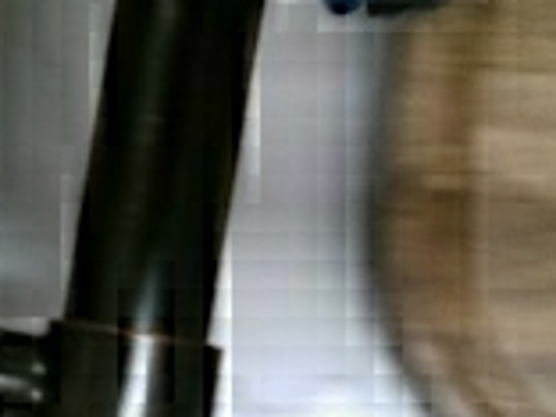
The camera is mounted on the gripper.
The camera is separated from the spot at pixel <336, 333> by 23.5 cm.
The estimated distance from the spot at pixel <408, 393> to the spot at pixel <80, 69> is 9.8 cm.
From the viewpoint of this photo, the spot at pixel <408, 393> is 23.4 cm away.
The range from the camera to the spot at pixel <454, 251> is 22.5 cm.
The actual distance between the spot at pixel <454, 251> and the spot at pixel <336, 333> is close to 3.0 cm.
